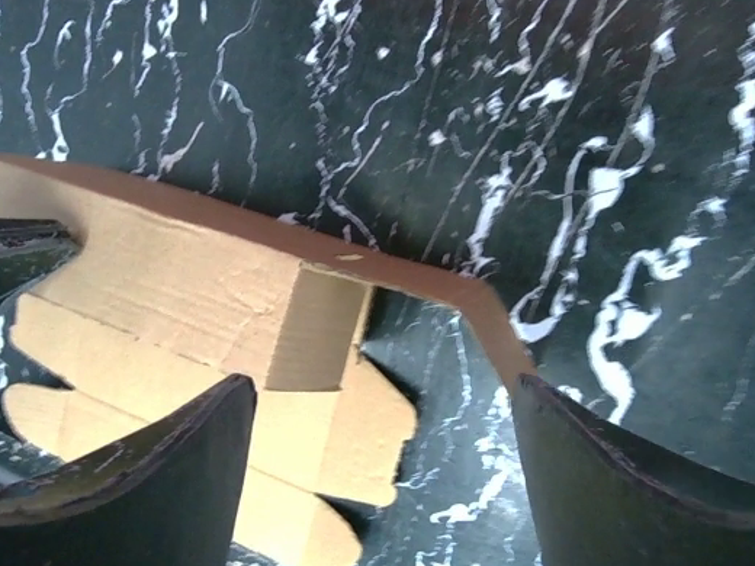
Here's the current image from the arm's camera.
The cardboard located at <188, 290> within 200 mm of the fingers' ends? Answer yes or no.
Yes

